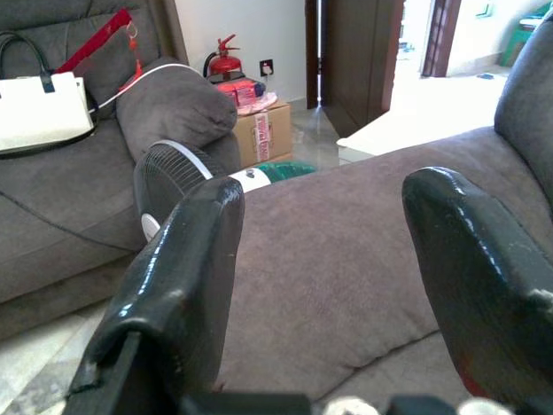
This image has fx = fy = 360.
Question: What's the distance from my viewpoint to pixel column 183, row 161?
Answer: That's 65.6 cm.

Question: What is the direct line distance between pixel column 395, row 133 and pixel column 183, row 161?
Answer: I'd say 71.4 cm.

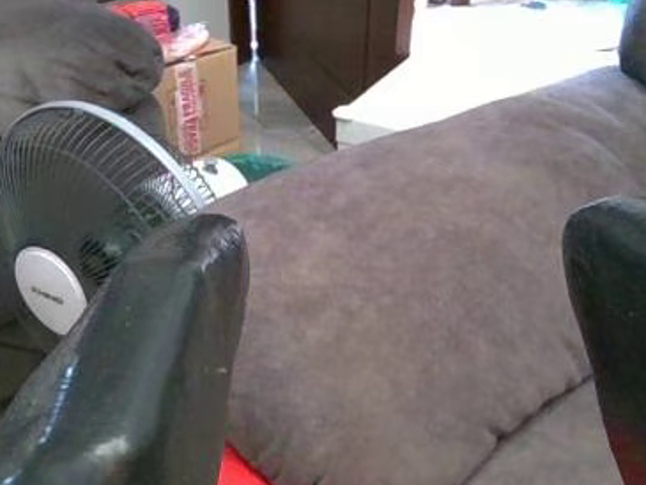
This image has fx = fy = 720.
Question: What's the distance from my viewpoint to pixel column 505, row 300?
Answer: That's 53.1 cm.

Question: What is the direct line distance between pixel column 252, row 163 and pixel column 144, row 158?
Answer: I'd say 53.8 cm.

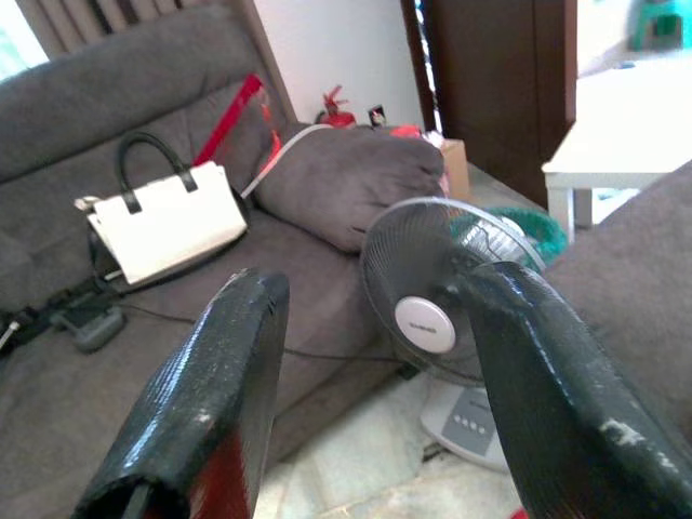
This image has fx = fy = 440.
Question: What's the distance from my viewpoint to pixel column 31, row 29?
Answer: That's 120.7 cm.

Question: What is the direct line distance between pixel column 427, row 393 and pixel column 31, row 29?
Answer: I'd say 142.5 cm.

